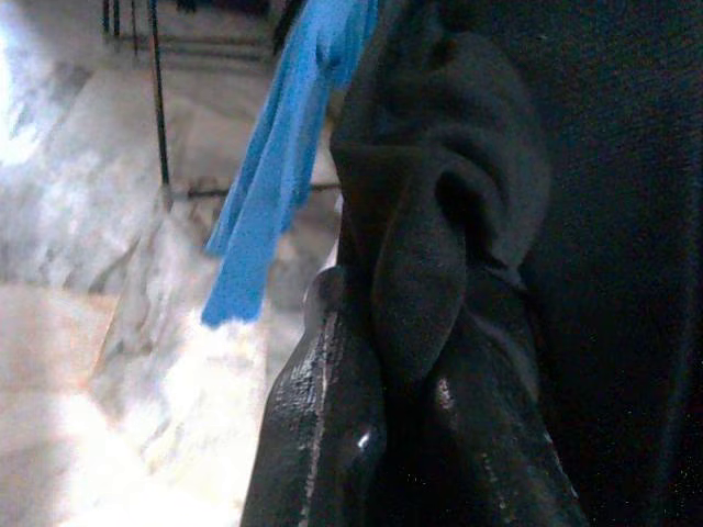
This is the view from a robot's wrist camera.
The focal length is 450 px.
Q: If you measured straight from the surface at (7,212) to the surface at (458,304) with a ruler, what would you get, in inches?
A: 44.8 in.
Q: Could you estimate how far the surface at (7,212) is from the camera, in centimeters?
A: 91.9 cm.
